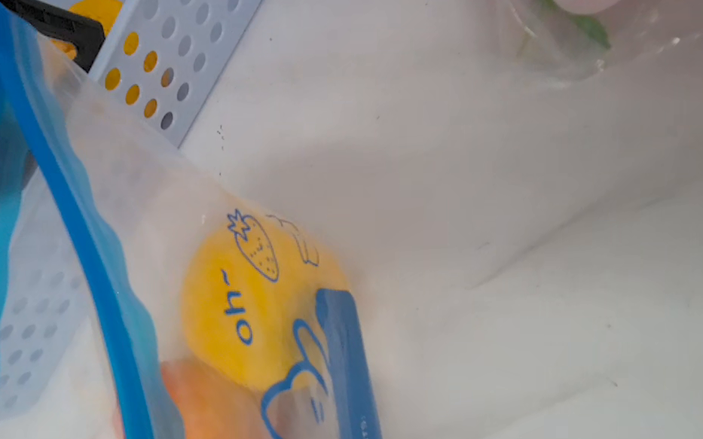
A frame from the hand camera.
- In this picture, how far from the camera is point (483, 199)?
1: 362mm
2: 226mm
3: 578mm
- 2
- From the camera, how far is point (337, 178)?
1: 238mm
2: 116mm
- 1
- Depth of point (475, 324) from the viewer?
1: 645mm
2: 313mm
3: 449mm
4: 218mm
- 4
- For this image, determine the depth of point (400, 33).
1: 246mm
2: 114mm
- 1
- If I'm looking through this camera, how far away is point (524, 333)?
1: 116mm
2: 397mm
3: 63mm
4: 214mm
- 4
